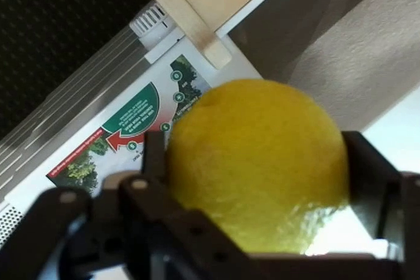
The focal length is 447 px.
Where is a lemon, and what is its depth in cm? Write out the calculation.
Location: (257, 157)
Opposite edges: (194, 104), (323, 222)
Size in the image = √((323 - 194)² + (222 - 104)²) = 175 px
Real size ≈ 5.8 cm
Depth = focal length × real size / size in the image = 447 × 5.8 / 175 = 14.8 cm
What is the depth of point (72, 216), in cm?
10.6
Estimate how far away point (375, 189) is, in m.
0.135
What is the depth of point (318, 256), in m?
0.097
